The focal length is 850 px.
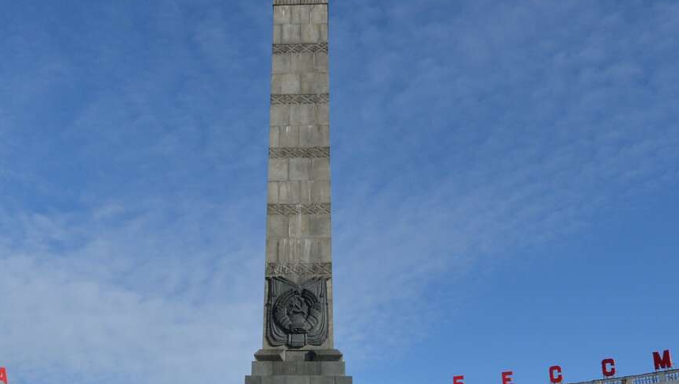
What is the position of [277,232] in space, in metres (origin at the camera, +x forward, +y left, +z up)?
(22.28, 1.67, -1.08)

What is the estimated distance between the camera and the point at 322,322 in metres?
21.0

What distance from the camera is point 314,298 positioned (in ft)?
69.8

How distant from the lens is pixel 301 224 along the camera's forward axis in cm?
2233

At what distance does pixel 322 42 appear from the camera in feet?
79.7

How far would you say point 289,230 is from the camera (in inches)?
877

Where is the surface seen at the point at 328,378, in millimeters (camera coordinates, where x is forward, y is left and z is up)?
(19754, 295, -4385)

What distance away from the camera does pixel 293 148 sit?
75.8 ft

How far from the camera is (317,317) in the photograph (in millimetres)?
21005

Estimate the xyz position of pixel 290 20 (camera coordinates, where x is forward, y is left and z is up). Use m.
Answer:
(24.63, 1.46, 4.83)

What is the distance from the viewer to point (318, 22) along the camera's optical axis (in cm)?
2452

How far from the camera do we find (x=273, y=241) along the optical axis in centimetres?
2218
